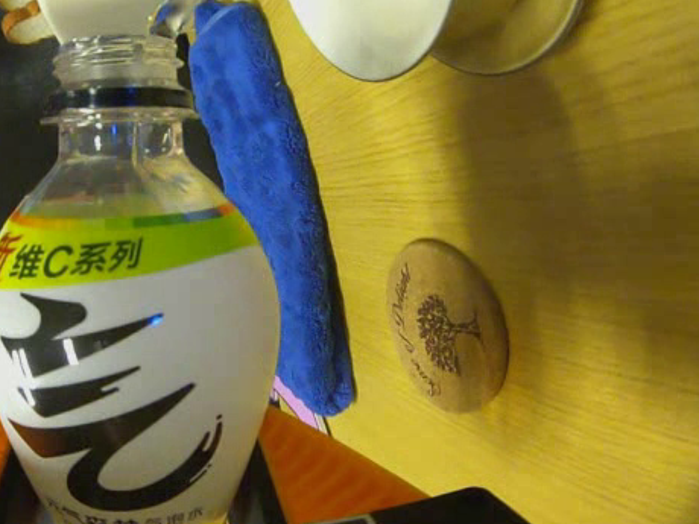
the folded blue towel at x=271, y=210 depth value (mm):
405
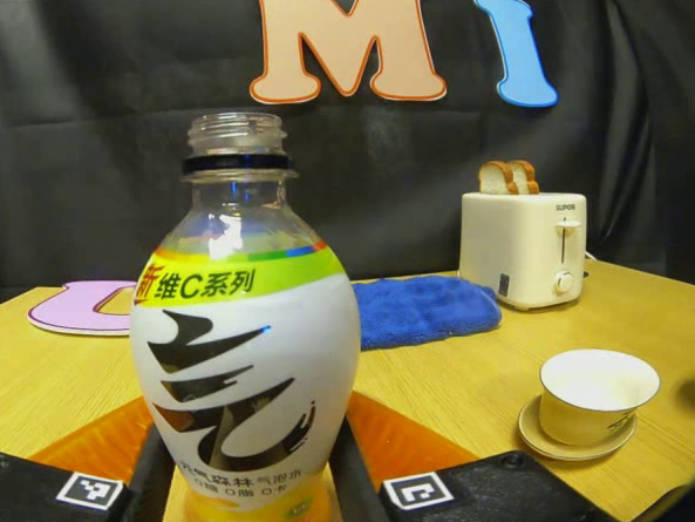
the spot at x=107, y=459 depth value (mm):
77
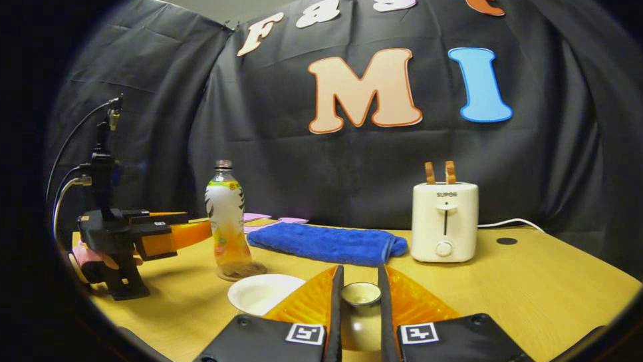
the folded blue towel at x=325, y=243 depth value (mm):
466
